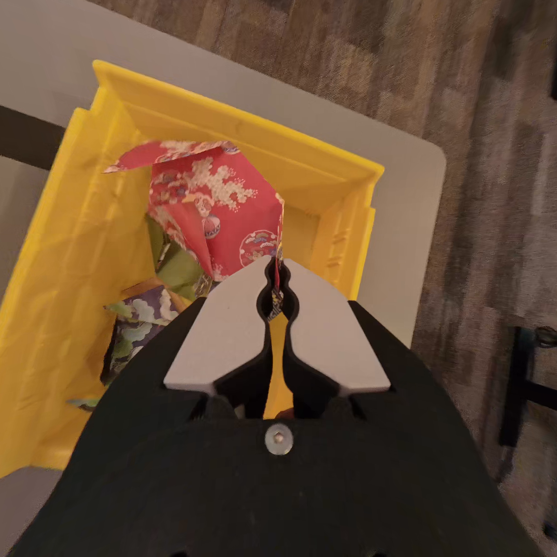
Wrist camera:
<question>What's the camera depth reading for the surface at (531, 173)? [cm]</question>
<answer>Approximately 128.4 centimetres.</answer>
<question>Depth estimate for the surface at (153, 274), please. [cm]</question>
<answer>Approximately 24.3 centimetres.</answer>
<question>what is distance of the surface at (151, 281) to the camera
[cm]</question>
<answer>Approximately 23.8 centimetres.</answer>
<question>the surface at (10, 11) vs the surface at (473, 289), which is further away</question>
<answer>The surface at (473, 289).</answer>
<question>Estimate depth: the surface at (378, 92). [cm]</question>
<answer>Approximately 113.6 centimetres.</answer>
<question>What depth does the camera see the surface at (427, 195) at? [cm]</question>
<answer>Approximately 31.4 centimetres.</answer>
<question>Let me check the distance from the surface at (378, 92) to the surface at (10, 11). [cm]</question>
<answer>Approximately 133.4 centimetres.</answer>
